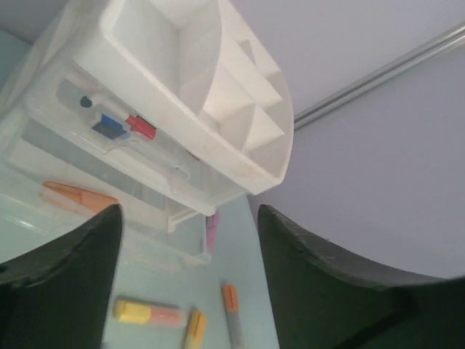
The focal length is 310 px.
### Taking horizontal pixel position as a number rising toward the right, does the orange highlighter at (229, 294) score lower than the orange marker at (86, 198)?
no

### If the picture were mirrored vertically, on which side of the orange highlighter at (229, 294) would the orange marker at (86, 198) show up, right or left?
left

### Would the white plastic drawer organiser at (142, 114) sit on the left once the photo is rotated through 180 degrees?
no

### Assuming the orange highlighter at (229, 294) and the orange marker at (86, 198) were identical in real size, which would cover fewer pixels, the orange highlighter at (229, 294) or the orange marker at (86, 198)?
the orange highlighter

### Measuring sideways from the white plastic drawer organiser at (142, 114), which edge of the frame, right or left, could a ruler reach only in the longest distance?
right

